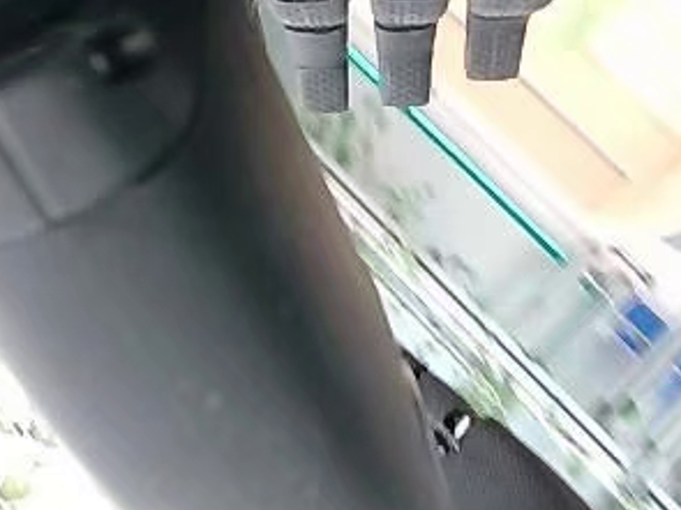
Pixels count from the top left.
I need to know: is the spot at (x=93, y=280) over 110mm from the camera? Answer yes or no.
no
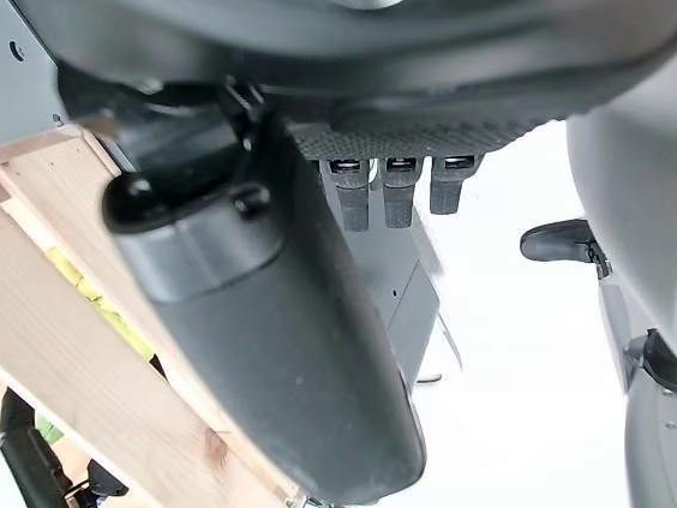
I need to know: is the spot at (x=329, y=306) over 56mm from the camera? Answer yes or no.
yes
